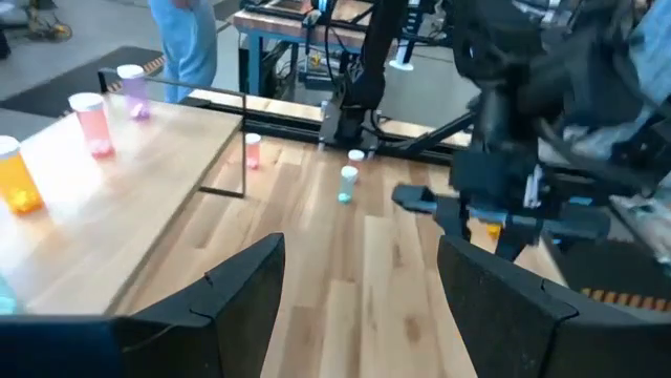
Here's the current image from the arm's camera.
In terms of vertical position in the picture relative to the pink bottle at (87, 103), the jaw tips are further down.
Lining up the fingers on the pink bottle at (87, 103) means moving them 10 in left and 1 in up.
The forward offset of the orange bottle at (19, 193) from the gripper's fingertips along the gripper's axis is 7 in.
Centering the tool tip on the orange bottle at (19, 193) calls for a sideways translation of 11 in left.
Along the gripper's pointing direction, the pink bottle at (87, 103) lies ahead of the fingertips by 10 in.
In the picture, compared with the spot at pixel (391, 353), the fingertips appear higher.
